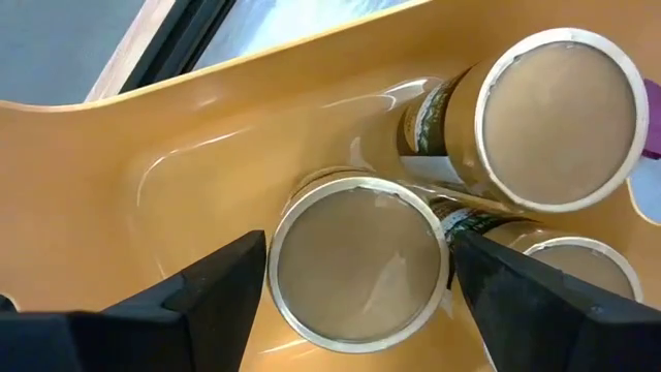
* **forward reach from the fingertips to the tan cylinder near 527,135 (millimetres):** 7
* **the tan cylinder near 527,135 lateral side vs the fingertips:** right
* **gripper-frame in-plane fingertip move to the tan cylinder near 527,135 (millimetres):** 51 to the right, 35 up
